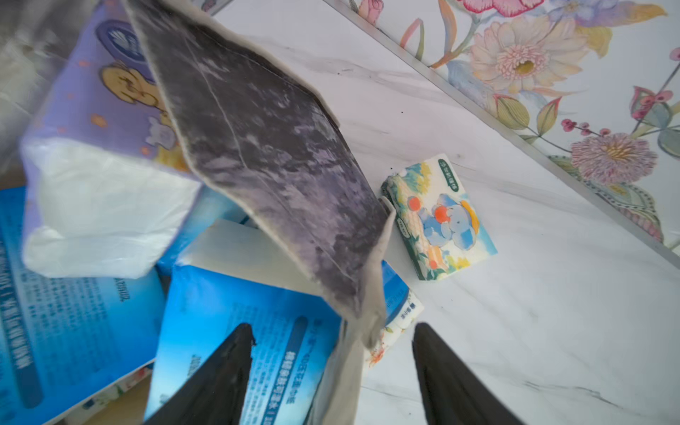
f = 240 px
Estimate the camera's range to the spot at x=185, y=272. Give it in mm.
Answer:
110 mm
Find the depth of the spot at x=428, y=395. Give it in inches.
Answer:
3.3 in
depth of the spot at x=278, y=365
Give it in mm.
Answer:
118 mm
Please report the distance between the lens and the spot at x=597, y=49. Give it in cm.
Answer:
28.6 cm
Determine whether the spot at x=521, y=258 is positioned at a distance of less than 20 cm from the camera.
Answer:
no
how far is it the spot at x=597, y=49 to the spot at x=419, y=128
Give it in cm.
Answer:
21.4 cm
